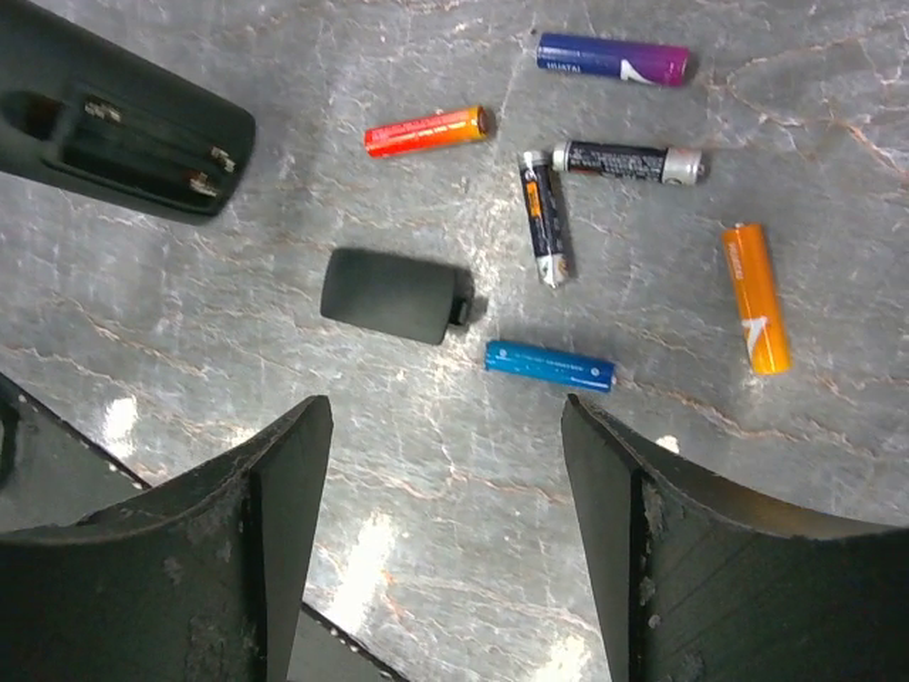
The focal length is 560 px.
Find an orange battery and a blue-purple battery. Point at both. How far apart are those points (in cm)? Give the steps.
Orange battery: pixel (743, 242), depth ≈ 15.4 cm
Blue-purple battery: pixel (642, 63), depth ≈ 15.6 cm
Gap in the image plane ≈ 5.8 cm
Depth gap = 15.6 − 15.4 = 0.2 cm
Straight-line distance = √(gap in the image plane² + depth gap²) = √(5.8² + 0.2²) = 5.8 cm
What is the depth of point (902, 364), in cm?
15.2
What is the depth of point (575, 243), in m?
0.18
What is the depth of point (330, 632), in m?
0.25
